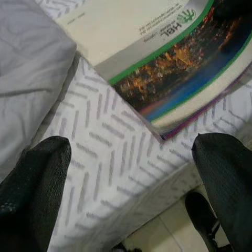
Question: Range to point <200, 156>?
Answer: Roughly 96 millimetres.

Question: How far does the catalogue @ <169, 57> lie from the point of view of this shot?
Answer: Roughly 287 millimetres.

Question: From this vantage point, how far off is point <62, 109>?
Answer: Roughly 256 millimetres.

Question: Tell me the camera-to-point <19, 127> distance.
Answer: Roughly 235 millimetres.

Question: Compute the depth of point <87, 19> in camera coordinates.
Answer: Roughly 330 millimetres.

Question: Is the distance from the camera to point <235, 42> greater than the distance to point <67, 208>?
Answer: Yes.

